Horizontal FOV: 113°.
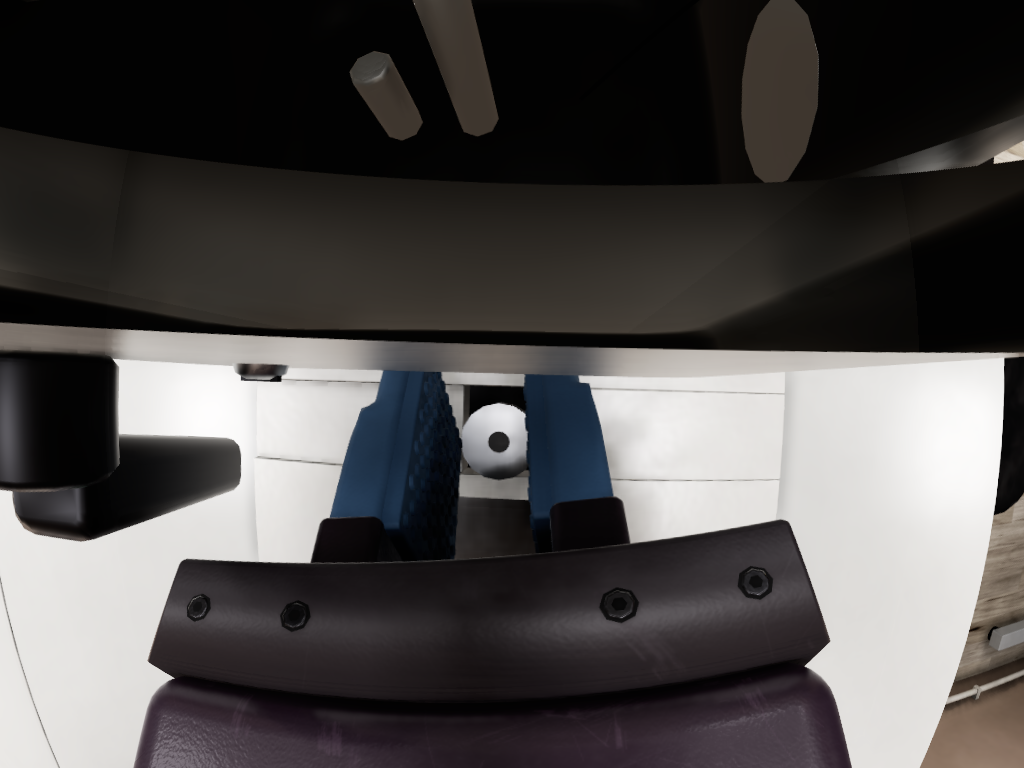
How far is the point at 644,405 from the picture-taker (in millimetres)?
156

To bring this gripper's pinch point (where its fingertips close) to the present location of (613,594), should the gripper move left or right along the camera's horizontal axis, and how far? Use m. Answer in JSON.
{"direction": "right", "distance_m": 0.018}

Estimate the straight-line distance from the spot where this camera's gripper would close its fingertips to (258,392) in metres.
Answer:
0.092

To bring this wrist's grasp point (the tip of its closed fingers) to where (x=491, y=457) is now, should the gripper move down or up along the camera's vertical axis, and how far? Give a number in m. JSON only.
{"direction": "down", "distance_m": 0.018}

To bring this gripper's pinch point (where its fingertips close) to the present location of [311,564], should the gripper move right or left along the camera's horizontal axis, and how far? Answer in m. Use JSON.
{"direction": "left", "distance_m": 0.023}

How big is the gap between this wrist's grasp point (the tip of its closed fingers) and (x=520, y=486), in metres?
0.042

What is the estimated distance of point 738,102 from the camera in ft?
0.200

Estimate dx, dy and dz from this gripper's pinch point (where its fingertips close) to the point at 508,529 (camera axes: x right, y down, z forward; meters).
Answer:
(0.005, 0.044, 0.028)

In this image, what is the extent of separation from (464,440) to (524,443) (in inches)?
0.65

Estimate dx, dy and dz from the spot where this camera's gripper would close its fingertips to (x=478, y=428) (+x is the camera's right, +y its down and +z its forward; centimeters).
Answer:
(-0.3, 1.0, 0.9)

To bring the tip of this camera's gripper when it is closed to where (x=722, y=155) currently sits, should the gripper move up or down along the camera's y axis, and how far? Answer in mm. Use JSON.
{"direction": "up", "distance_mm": 37}

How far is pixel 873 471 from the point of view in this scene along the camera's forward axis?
16.3 cm

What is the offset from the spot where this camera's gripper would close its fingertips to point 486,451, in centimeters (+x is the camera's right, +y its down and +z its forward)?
(-0.1, 1.7, 0.9)

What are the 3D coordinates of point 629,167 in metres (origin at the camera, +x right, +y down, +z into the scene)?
(0.020, -0.037, 0.083)

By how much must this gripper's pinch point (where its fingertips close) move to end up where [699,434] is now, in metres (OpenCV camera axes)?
(0.064, 0.014, 0.023)

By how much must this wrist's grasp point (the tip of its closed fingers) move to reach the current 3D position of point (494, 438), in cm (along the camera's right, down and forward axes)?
(0.1, 1.3, 1.0)

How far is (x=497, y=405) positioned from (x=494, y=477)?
0.065ft

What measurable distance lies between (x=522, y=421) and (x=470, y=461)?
0.059 feet

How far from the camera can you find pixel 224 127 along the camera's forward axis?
0.072 metres

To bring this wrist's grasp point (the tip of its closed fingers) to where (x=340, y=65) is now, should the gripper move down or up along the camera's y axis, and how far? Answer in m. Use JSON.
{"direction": "up", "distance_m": 0.066}
